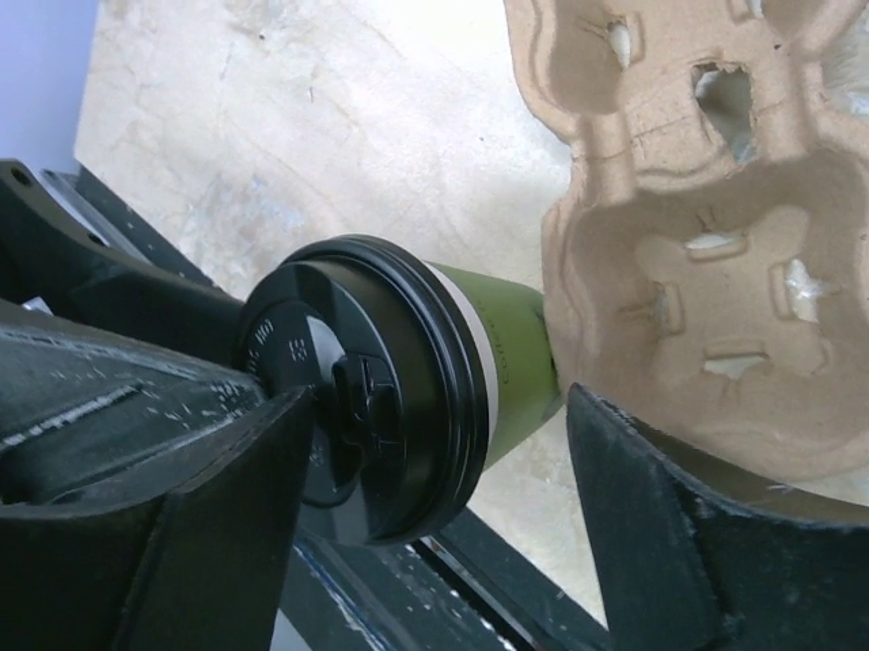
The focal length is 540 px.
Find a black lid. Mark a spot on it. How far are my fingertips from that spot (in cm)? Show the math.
Where the fingertips would meet: pixel (440, 398), depth: about 14.9 cm
Black lid: pixel (355, 322), depth: about 13.6 cm
Forward = object depth - fingertip depth = 13.6 - 14.9 = -1.3 cm
Right of the fingertips: about -2.2 cm
Down from the fingertips: about -2.1 cm
Straight-line distance = sqrt(forward^2 + right^2 + down^2) = sqrt((-1.3)^2 + (-2.2)^2 + (-2.1)^2) = 3.3 cm
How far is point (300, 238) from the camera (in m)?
0.320
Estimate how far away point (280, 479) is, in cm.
11.1
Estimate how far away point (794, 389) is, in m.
0.180
